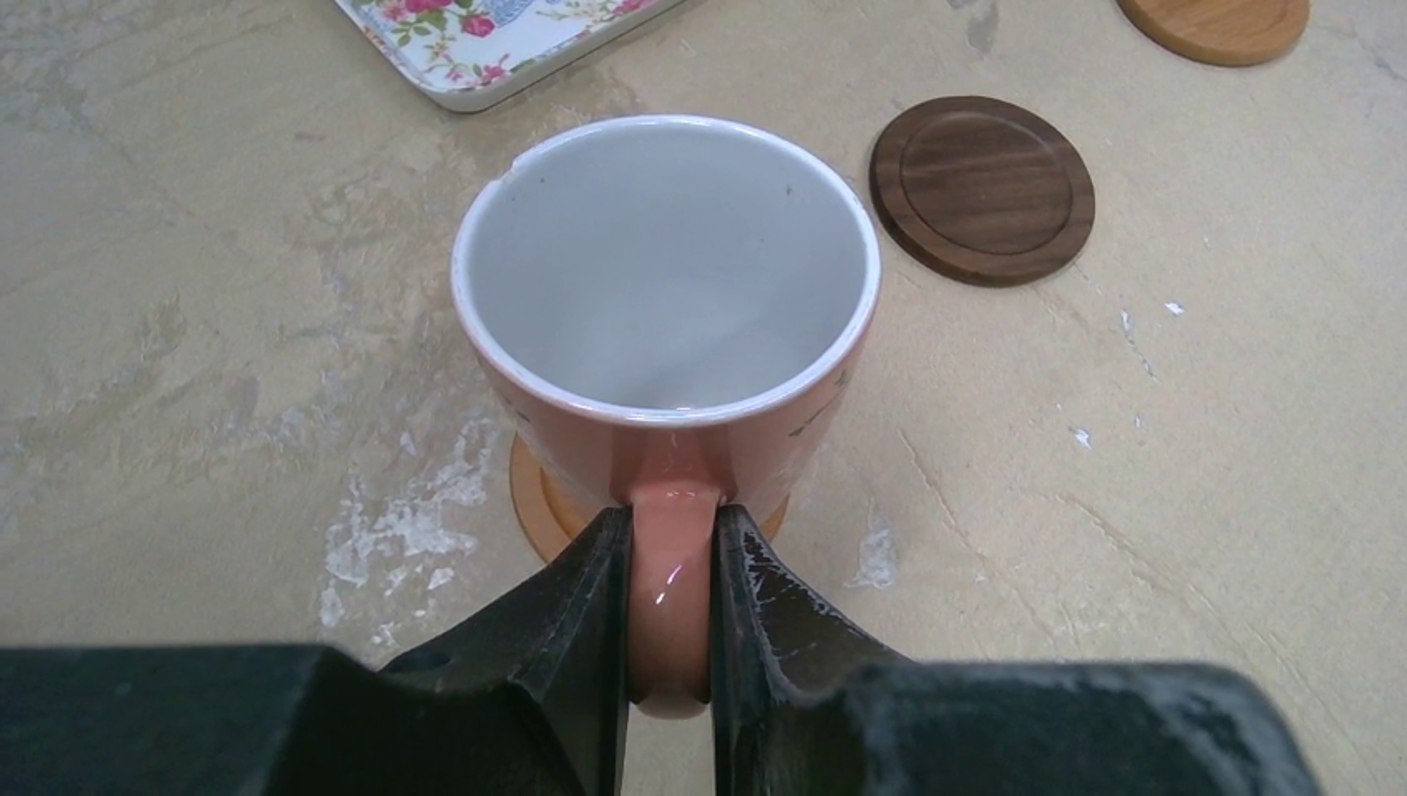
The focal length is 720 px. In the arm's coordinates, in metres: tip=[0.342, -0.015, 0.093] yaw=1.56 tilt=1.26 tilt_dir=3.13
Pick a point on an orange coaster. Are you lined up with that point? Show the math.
Orange coaster: pixel (555, 521)
Going straight down, the gripper lands at: (676, 525)
Offset right in the picture ≈ -0.040 m
Offset up in the picture ≈ 0.020 m
Picture right, in the arm's axes = (cos(yaw), sin(yaw)) = (cos(1.56), sin(1.56)) = (0.011, 1.000)
Picture up, in the arm's axes = (-sin(yaw), cos(yaw)) = (-1.000, 0.011)
Move = offset right × picture right + offset up × picture up = -0.040 × (0.011, 1.000) + 0.020 × (-1.000, 0.011) = (-0.020, -0.040) m
New position = tip + move = (0.342, -0.015) + (-0.020, -0.040) = (0.322, -0.055) m
Length of the move = √((-0.020)² + (-0.040)²) = 0.045 m
Lined up (within 0.02 m)? 0.045 ≥ 0.02, so no
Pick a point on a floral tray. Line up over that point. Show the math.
Floral tray: pixel (472, 48)
Going straight down, the gripper lands at: (676, 525)
Offset right in the picture ≈ -0.093 m
Offset up in the picture ≈ 0.218 m
Picture right, in the arm's axes = (cos(yaw), sin(yaw)) = (cos(1.56), sin(1.56)) = (0.011, 1.000)
Picture up, in the arm's axes = (-sin(yaw), cos(yaw)) = (-1.000, 0.011)
Move = offset right × picture right + offset up × picture up = -0.093 × (0.011, 1.000) + 0.218 × (-1.000, 0.011) = (-0.219, -0.091) m
New position = tip + move = (0.342, -0.015) + (-0.219, -0.091) = (0.123, -0.106) m
Length of the move = √((-0.219)² + (-0.091)²) = 0.237 m
Lined up already (within 0.02 m)? 0.237 ≥ 0.02, so no
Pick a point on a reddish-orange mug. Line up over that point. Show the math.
Reddish-orange mug: pixel (666, 264)
Going straight down, the gripper lands at: (676, 525)
Offset right in the picture ≈ -0.005 m
Offset up in the picture ≈ 0.065 m
Picture right, in the arm's axes = (cos(yaw), sin(yaw)) = (cos(1.56), sin(1.56)) = (0.011, 1.000)
Picture up, in the arm's axes = (-sin(yaw), cos(yaw)) = (-1.000, 0.011)
Move = offset right × picture right + offset up × picture up = -0.005 × (0.011, 1.000) + 0.065 × (-1.000, 0.011) = (-0.065, -0.004) m
New position = tip + move = (0.342, -0.015) + (-0.065, -0.004) = (0.277, -0.019) m
Length of the move = √((-0.065)² + (-0.004)²) = 0.065 m
Lined up already (within 0.02 m)? 0.065 ≥ 0.02, so no
